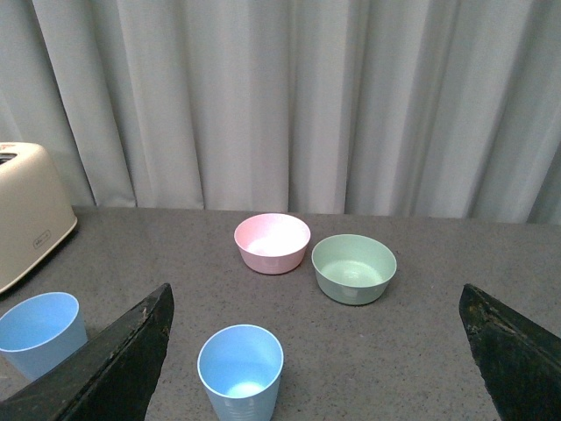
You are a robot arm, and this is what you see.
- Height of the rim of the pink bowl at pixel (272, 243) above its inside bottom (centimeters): 4
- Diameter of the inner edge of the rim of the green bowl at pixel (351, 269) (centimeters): 11
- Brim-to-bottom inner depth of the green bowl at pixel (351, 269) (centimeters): 4
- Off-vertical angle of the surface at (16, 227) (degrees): 2
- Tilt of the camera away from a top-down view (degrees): 61
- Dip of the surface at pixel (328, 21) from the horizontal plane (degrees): 86
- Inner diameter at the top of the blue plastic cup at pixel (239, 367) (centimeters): 7
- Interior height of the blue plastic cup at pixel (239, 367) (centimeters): 7
